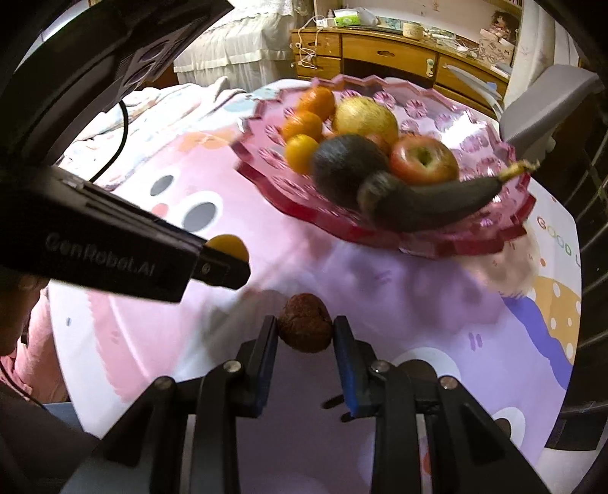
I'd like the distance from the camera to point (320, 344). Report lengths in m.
0.108 m.
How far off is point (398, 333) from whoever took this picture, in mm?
151 mm.
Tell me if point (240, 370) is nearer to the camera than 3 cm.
No.
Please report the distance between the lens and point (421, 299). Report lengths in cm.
16.1 cm.
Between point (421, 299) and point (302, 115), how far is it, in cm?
18.8 cm.
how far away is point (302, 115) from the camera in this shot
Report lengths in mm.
183 mm.
